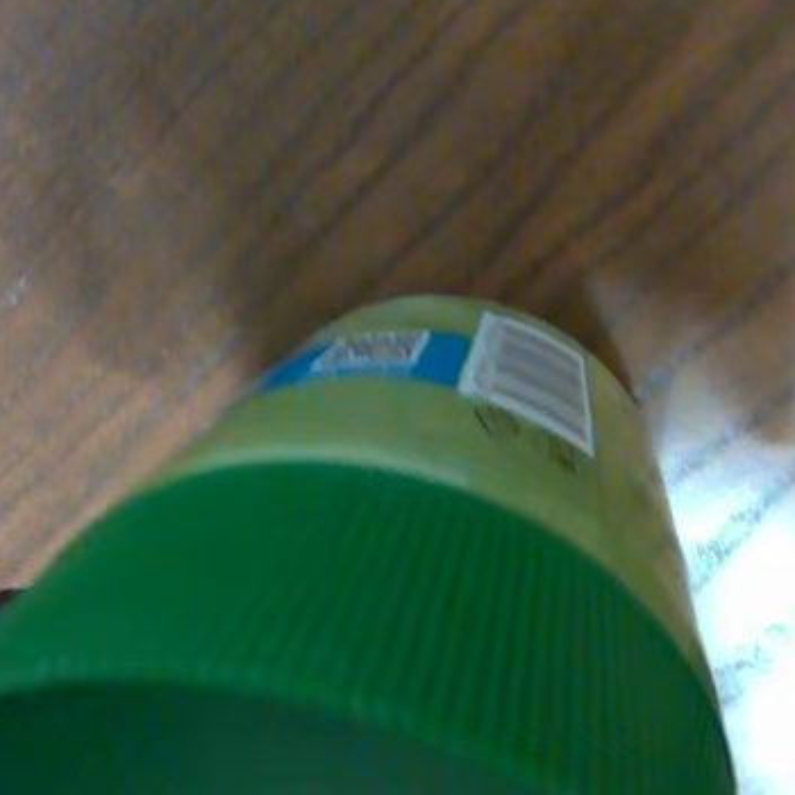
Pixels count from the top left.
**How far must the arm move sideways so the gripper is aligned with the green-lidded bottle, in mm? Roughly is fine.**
left: 5

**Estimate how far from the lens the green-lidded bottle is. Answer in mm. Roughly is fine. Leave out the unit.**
46

